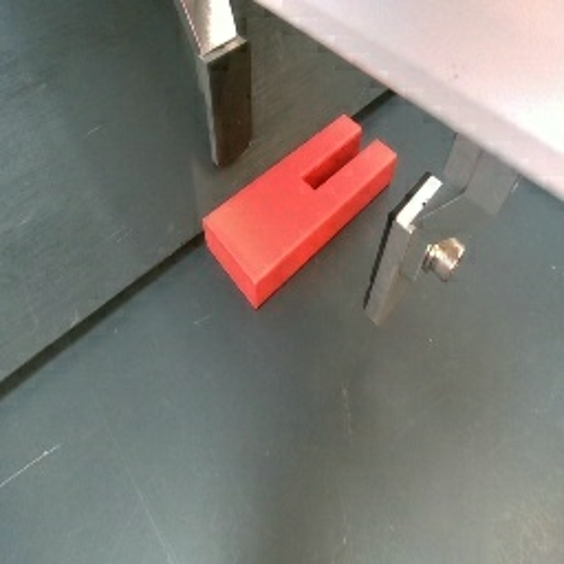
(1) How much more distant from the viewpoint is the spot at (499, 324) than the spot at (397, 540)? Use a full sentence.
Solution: The spot at (499, 324) is more remote from the camera than the spot at (397, 540) by 3.9 cm.
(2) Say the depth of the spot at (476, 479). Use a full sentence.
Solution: The range from the camera to the spot at (476, 479) is 12.5 cm.
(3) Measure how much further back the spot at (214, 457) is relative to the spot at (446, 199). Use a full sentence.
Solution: The difference in camera distance, the spot at (214, 457) minus the spot at (446, 199), is 3.6 cm.
